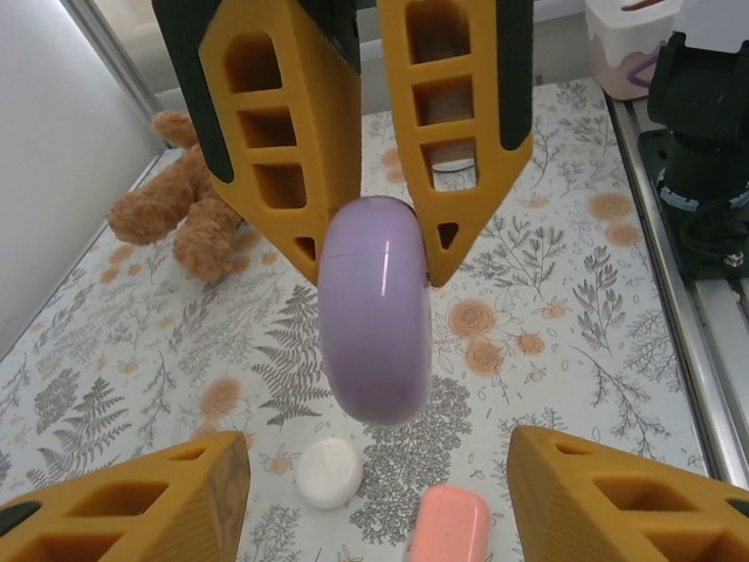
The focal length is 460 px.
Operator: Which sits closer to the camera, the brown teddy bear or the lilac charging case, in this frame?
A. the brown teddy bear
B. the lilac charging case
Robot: B.
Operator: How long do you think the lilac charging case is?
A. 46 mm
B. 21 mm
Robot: A.
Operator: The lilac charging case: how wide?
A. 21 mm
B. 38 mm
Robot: A.
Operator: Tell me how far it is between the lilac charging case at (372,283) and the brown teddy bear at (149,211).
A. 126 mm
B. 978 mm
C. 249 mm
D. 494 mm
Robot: D.
